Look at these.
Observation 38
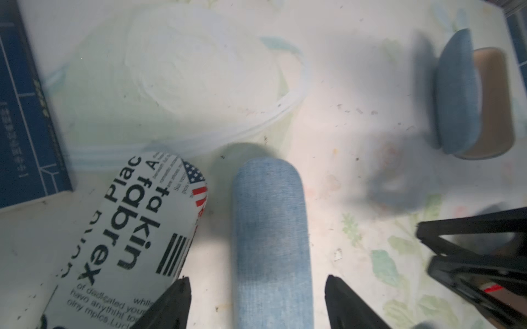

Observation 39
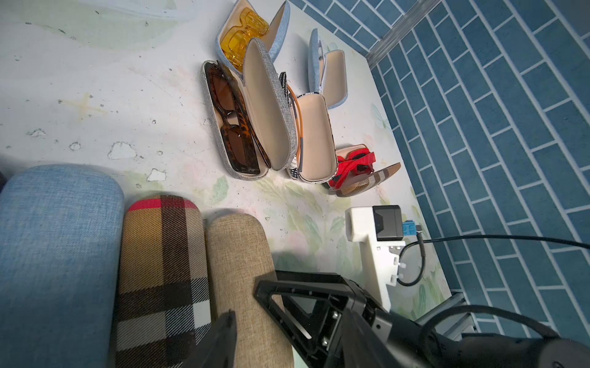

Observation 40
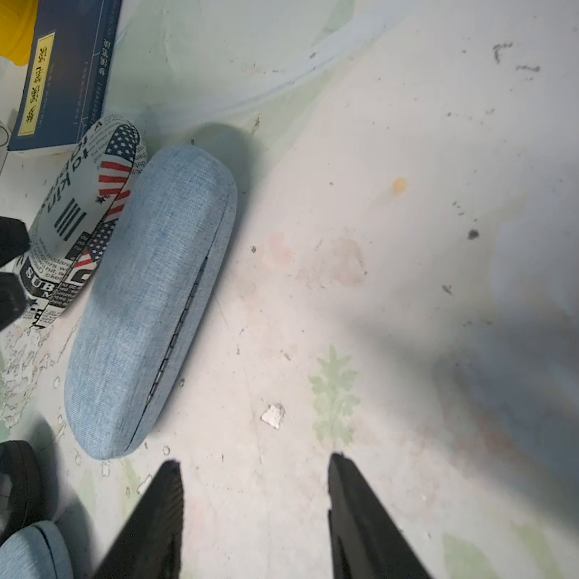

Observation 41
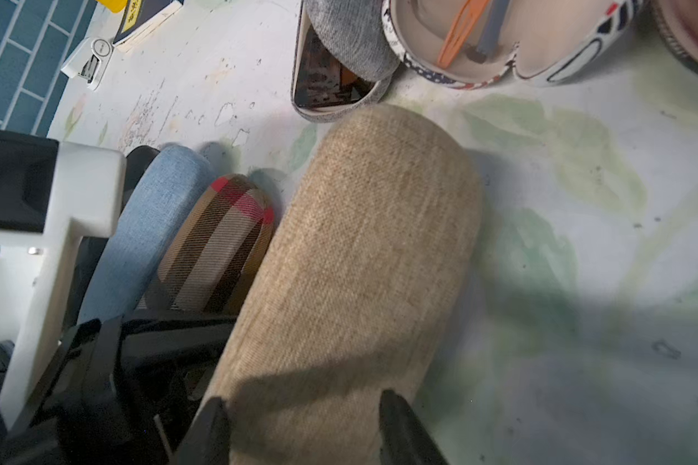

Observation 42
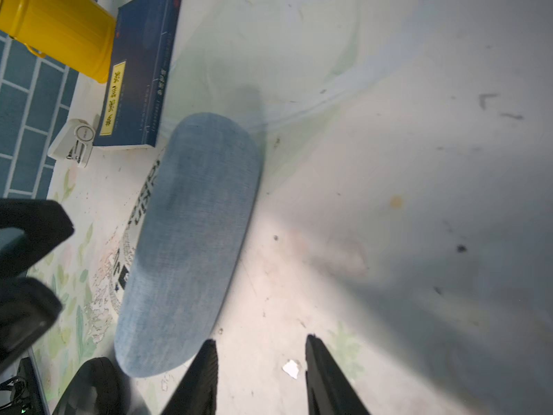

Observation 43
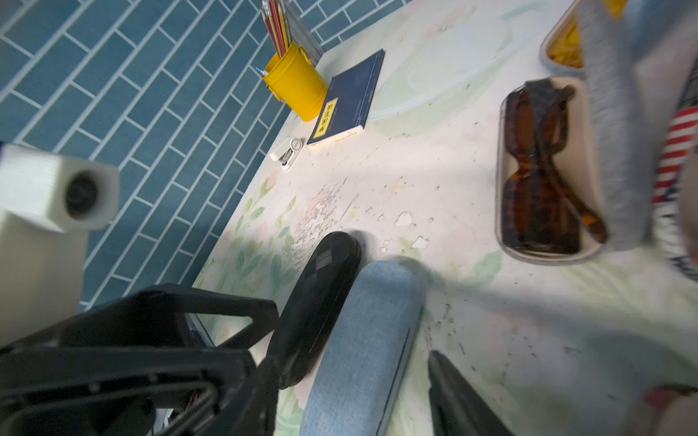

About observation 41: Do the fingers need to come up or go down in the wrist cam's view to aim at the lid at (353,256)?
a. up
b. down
a
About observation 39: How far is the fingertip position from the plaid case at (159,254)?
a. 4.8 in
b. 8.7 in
a
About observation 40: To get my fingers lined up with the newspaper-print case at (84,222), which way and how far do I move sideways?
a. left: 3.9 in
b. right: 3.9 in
a
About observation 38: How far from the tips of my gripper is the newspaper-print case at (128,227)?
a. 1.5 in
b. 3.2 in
b
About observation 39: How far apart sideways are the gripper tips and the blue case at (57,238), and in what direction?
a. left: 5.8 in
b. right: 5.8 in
a
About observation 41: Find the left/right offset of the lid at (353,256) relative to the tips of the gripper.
right: 0.6 in
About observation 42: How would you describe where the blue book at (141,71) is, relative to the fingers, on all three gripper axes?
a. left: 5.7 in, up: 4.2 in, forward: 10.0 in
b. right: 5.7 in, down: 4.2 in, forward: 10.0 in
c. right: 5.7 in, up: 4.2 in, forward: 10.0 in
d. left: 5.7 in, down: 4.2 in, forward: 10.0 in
a
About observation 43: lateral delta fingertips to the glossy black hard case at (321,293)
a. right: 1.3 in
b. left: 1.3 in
b
